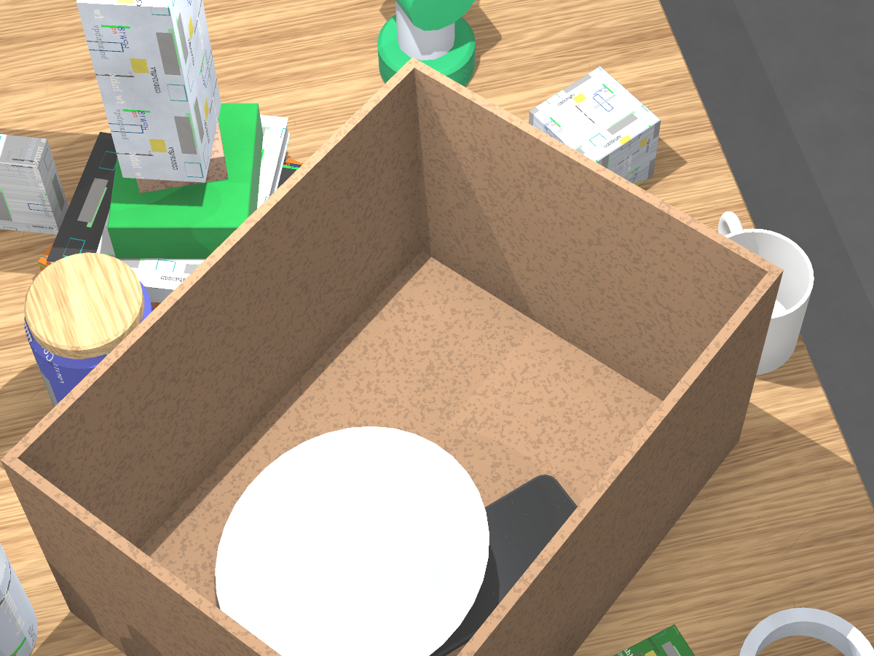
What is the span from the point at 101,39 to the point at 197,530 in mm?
355

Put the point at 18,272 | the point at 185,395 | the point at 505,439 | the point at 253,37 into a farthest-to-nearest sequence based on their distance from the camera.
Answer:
the point at 253,37, the point at 18,272, the point at 505,439, the point at 185,395

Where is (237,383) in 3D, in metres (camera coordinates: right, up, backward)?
(-0.142, -0.040, -1.248)

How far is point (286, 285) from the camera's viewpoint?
4.035 ft

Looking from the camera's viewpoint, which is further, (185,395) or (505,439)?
(505,439)

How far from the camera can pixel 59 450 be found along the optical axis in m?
1.089

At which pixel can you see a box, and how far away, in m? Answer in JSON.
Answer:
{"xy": [155, 84], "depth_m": 1.192}

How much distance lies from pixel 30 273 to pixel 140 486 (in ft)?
0.884

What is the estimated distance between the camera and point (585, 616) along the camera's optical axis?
117.7 cm

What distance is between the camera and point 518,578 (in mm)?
1232

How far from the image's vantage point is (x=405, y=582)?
1214 millimetres

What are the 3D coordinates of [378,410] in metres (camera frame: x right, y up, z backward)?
(-0.044, -0.061, -1.318)

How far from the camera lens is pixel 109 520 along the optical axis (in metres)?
1.196

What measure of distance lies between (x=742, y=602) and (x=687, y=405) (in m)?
0.207

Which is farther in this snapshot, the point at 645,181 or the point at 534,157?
the point at 645,181

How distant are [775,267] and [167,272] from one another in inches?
18.30

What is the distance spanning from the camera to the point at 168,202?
4.287 feet

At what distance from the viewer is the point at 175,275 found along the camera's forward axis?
1.320 m
